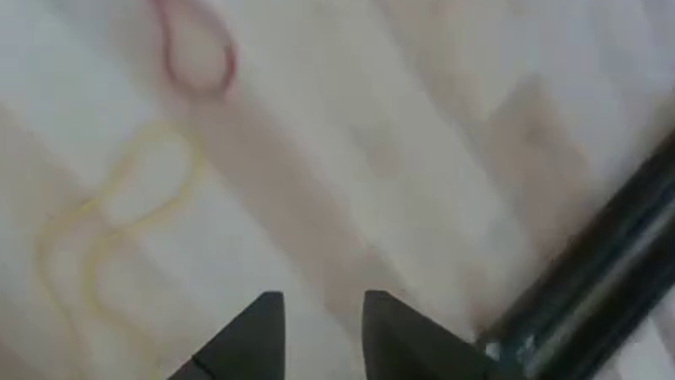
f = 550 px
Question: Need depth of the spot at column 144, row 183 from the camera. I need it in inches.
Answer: From where the picture was taken, the spot at column 144, row 183 is about 8.9 in away.

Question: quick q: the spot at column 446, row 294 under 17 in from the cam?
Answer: Yes.

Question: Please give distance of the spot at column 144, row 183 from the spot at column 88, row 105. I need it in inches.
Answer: A straight line from the spot at column 144, row 183 to the spot at column 88, row 105 would be 1.5 in long.

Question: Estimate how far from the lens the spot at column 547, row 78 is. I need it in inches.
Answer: Along the camera's viewing axis, the spot at column 547, row 78 is 12.7 in out.

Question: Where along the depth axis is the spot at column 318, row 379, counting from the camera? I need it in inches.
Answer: The spot at column 318, row 379 is at a depth of 11.1 in.

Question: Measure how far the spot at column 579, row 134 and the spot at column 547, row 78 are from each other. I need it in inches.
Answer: The 3D distance between the spot at column 579, row 134 and the spot at column 547, row 78 comes to 1.7 in.

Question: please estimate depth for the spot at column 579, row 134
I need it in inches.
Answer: The z-distance from the camera to the spot at column 579, row 134 is 13.4 in.

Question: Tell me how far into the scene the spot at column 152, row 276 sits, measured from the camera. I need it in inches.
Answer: Relative to the camera, the spot at column 152, row 276 sits at a depth of 9.2 in.

